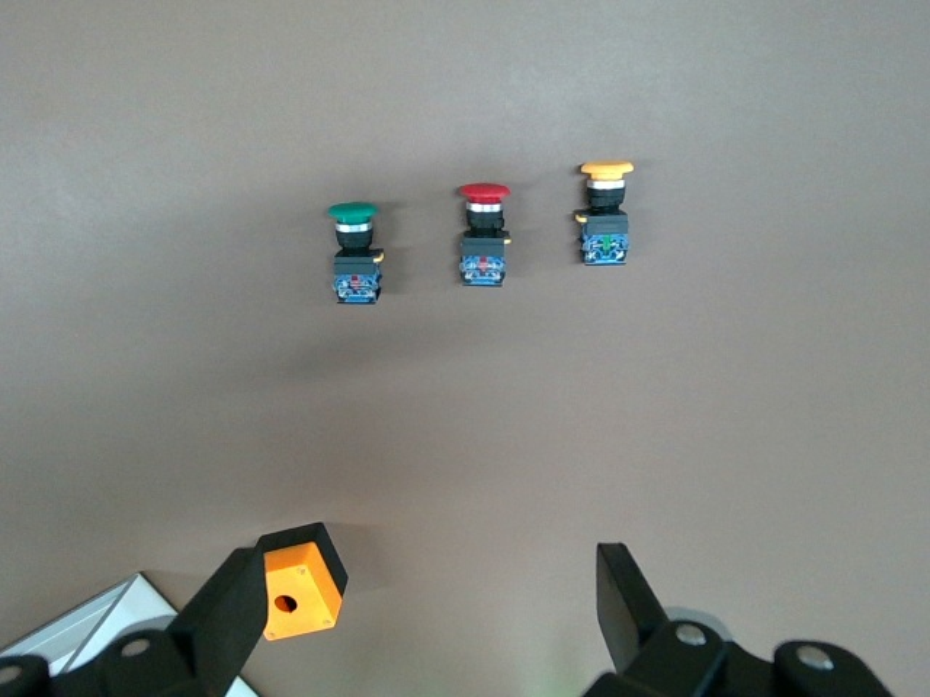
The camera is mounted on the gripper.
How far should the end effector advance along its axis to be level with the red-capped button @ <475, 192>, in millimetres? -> 281mm.
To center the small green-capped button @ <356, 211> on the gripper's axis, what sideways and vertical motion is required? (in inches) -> 2.9in to the left / 5.3in up.
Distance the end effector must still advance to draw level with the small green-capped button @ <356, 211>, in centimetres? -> 28.7cm.
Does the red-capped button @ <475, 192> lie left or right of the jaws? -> Right.
